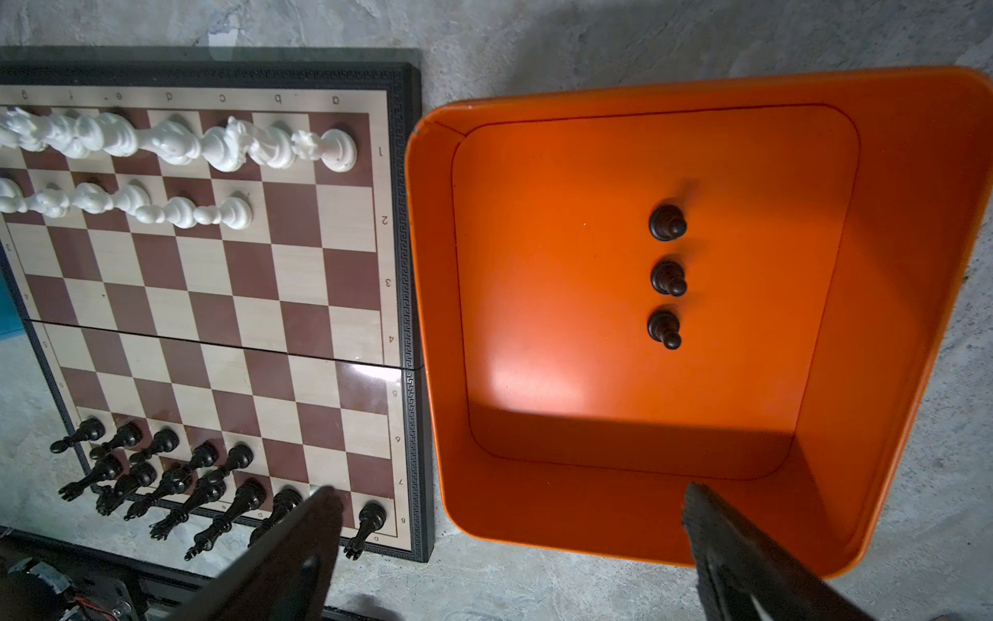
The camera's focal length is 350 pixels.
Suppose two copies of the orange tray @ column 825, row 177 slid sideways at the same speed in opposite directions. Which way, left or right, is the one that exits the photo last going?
left
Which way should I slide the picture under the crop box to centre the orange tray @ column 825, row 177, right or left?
left
